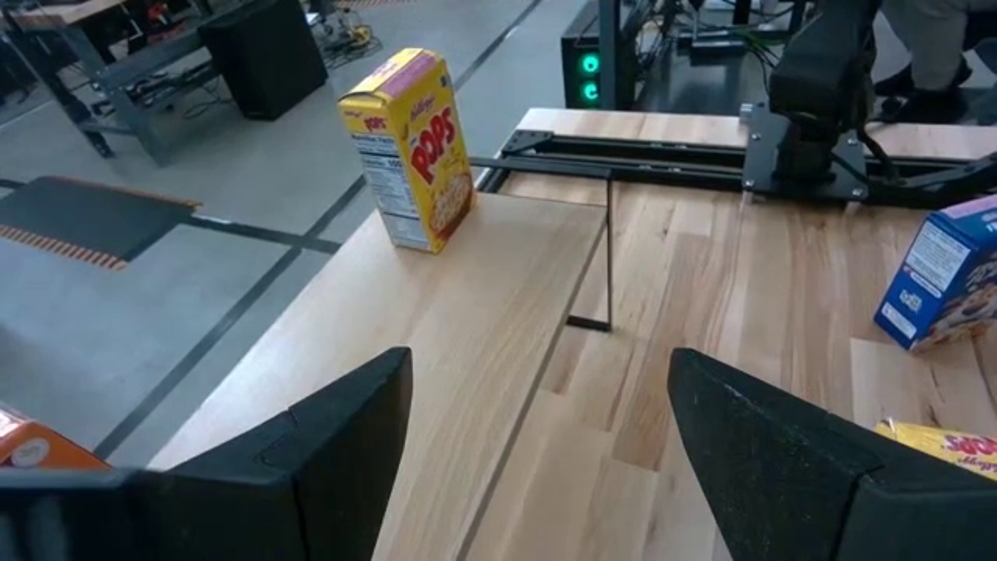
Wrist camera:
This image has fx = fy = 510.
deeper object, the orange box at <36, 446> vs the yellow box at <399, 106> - The yellow box
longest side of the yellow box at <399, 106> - 13 cm
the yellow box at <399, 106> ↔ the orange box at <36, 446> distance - 24 cm
